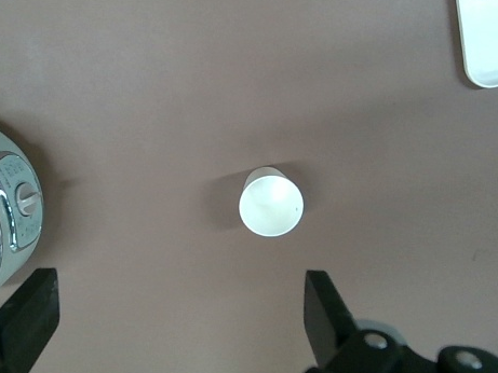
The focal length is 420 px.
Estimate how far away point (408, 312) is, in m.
0.614
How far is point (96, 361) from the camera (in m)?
0.637
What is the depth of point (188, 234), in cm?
60.0
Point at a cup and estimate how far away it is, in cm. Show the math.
Position in the image: (270, 208)
Edges: (256, 233), (285, 176)
Span in the image = √((285 − 256)² + (233 − 176)²) = 64 px
Actual span ≈ 7.8 cm
Depth = focal length × actual span ÷ span in the image = 420 × 7.8 ÷ 64 = 51.2 cm
